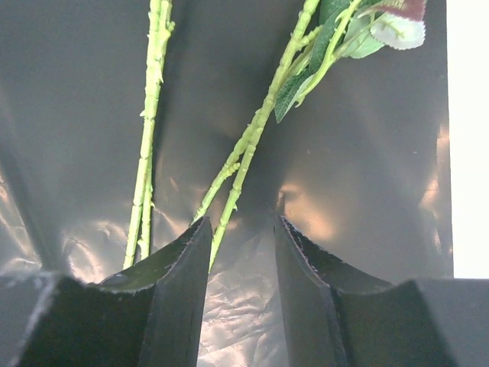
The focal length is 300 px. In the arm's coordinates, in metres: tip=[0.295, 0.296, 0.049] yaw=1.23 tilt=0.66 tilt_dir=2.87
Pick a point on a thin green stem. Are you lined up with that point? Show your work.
Thin green stem: at (237, 186)
Where the gripper would land if lowered vertically: (246, 203)
Error right in the image: about -0.005 m
Error up in the image: about 0.012 m
Image right, in the arm's axes = (cos(yaw), sin(yaw)) = (cos(1.23), sin(1.23)) = (0.334, 0.942)
Image up, in the arm's axes = (-sin(yaw), cos(yaw)) = (-0.942, 0.334)
Move = error right * image right + error up * image up = -0.005 * (0.334, 0.942) + 0.012 * (-0.942, 0.334) = (-0.013, -0.001) m
New position = tip + move = (0.295, 0.296) + (-0.013, -0.001) = (0.282, 0.295) m
Distance to move = sqrt((-0.013)^2 + (-0.001)^2) = 0.013 m
Lined up (within 0.02 m)? 0.013 < 0.02, so yes
